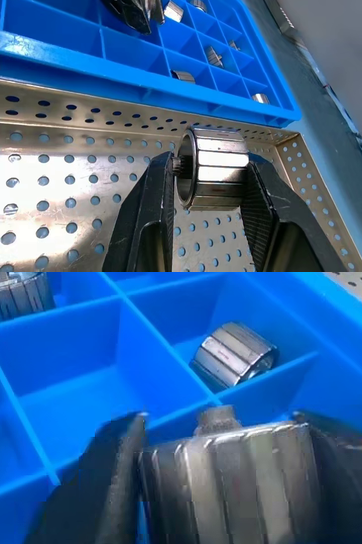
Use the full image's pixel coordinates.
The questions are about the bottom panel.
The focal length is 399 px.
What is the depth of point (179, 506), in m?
0.080
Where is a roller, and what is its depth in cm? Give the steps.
Location: (229, 488)
Opposite edges: (143, 495), (316, 471)
Size in pixels = √((316 - 143)² + (495 - 471)²) = 175 px
True size ≈ 3.7 cm
Distance = focal length × true size / size in pixels = 399 × 3.7 / 175 = 8.4 cm
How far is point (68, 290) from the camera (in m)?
0.183
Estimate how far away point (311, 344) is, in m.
0.146
